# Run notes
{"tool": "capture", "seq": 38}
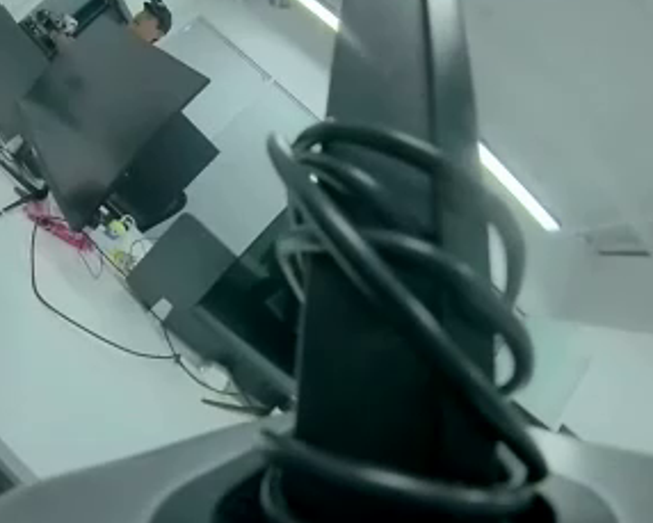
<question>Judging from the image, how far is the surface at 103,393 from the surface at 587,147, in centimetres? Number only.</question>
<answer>365.9</answer>
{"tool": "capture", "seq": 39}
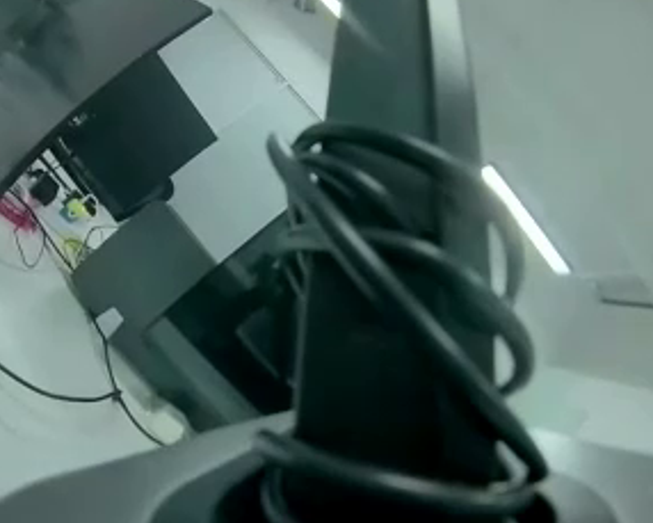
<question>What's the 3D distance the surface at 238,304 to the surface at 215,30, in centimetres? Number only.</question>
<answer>373.2</answer>
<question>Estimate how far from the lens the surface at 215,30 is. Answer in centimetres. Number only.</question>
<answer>313.2</answer>
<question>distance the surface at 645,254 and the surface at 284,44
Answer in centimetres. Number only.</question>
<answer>424.0</answer>
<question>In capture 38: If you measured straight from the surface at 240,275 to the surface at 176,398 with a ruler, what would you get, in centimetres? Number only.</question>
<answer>28.4</answer>
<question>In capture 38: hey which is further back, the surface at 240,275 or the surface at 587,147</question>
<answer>surface at 587,147</answer>
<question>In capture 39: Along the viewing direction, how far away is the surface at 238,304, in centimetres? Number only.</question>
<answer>53.4</answer>
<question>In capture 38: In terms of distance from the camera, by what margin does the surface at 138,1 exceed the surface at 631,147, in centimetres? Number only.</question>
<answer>51.5</answer>
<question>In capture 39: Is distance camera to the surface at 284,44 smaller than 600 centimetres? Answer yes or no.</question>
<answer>Yes.</answer>
